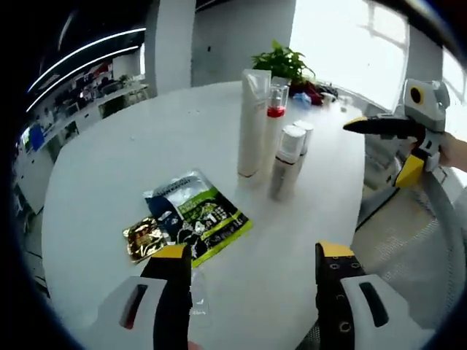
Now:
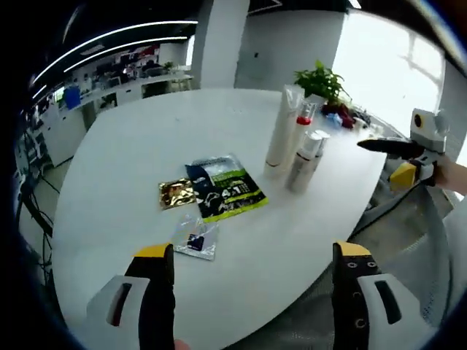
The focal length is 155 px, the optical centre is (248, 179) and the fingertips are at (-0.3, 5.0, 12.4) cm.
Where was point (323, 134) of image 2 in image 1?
[303, 124]
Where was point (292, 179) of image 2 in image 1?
[276, 188]
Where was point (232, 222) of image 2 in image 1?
[217, 264]
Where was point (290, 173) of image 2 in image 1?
[272, 182]
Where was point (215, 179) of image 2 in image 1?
[183, 210]
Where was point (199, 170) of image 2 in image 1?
[162, 201]
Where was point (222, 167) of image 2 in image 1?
[187, 190]
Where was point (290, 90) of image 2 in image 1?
[253, 75]
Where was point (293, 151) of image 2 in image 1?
[270, 152]
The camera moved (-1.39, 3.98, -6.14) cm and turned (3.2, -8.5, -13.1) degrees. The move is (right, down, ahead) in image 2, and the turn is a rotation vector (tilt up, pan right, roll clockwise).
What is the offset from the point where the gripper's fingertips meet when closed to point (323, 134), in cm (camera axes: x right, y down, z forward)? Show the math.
Same point in image 1: (303, 124)
Lens distortion: too large to triangulate
Depth: about 24.8 cm
Right of the camera: about 13.6 cm
Down from the camera: about -8.2 cm
Offset = (right, down, depth) - fingertips = (13.6, -8.2, 24.8) - (-0.3, 5.0, 12.4) = (13.9, -13.2, 12.4) cm
If I closed now, would that point be between the fingertips? no
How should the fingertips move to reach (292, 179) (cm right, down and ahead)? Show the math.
Same point in image 1: (276, 188)
Lens distortion: small
Without the rotation = (276, 188) rotated by (-3.2, 8.5, 13.1) degrees = (297, 206)
Parallax in y = 206 - 179 = 27 px
Pixels from centre = 206 - 179 = 27 px
Depth = (focal length * move down - pixels from centre * move ahead) / parallax = (155 * 3.98 - 27 * (-6.14)) / 27 = (616.9 - (-165.78)) / 27 = 782.68 / 27 = 29.0 cm
Right of the camera: about 8.5 cm
Down from the camera: about -0.1 cm
Offset = (right, down, depth) - fingertips = (8.5, -0.1, 29.0) - (-0.3, 5.0, 12.4) = (8.8, -5.1, 16.6) cm
If I closed now, would that point be between the fingertips? no
